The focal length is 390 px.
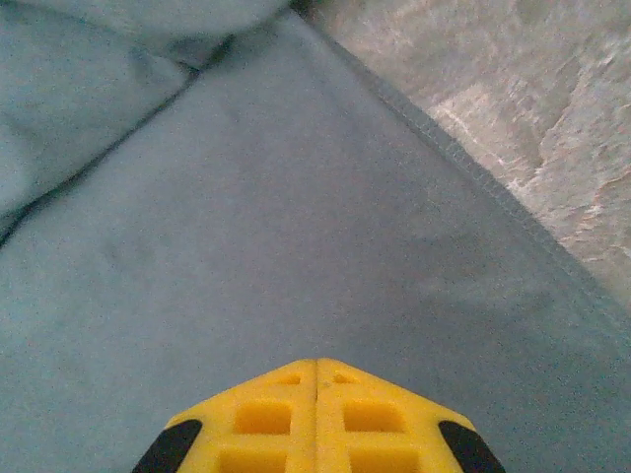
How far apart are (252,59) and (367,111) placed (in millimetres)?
48

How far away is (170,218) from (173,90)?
51mm

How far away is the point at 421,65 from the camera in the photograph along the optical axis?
12.9cm

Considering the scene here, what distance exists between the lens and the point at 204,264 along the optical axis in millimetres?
151

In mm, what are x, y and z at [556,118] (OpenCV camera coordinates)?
(74, -36, 120)

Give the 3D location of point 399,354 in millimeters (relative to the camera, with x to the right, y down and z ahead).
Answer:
(28, 42, 134)

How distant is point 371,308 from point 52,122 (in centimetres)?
15.2

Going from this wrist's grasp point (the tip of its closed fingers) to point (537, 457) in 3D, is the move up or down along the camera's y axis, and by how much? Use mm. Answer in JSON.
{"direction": "down", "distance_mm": 38}

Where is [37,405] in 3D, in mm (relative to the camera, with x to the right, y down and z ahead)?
(-128, 78, 174)

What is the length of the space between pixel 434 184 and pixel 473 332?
0.05 metres

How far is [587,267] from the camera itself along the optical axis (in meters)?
0.12

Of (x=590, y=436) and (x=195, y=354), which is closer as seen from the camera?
(x=590, y=436)

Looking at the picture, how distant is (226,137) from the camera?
5.79 inches

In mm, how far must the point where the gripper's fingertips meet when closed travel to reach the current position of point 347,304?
46

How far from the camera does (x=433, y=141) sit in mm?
129

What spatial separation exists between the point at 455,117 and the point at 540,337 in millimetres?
76

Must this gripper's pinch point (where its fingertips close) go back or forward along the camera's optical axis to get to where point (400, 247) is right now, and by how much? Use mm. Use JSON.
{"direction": "forward", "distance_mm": 39}

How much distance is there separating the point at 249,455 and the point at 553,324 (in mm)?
106

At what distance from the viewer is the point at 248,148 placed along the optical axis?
14.5cm

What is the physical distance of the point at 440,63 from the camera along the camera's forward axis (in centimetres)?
12.8

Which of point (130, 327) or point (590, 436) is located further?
point (130, 327)

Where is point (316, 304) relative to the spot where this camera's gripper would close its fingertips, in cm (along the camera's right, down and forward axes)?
(-0.1, -0.9, 4.7)

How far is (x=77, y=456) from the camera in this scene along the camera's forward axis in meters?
0.17

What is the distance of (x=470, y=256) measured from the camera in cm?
12.7
